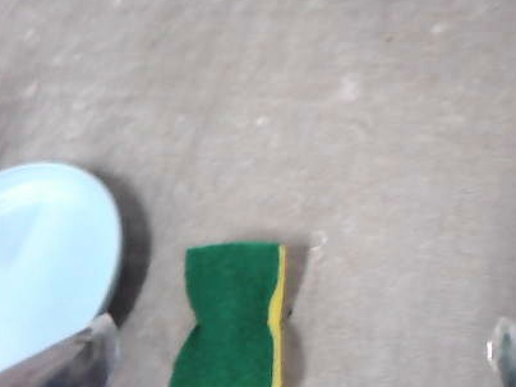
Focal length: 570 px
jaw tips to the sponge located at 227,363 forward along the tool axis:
18 cm.
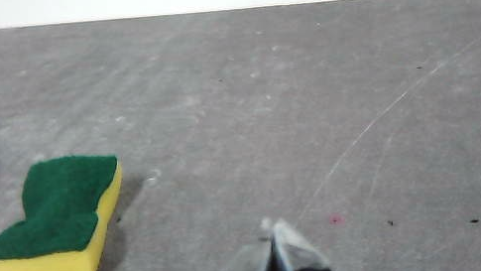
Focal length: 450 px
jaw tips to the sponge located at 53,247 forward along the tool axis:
11 cm.
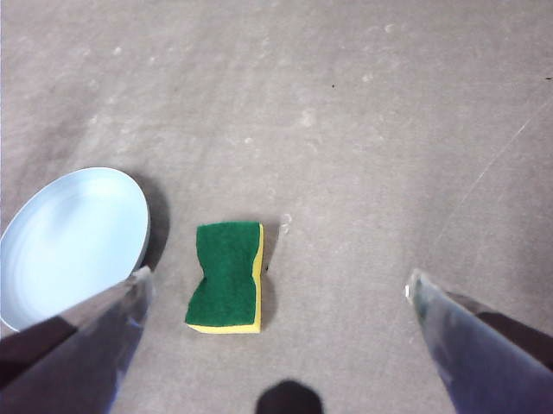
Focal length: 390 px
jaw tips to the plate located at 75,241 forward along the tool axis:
30 cm.
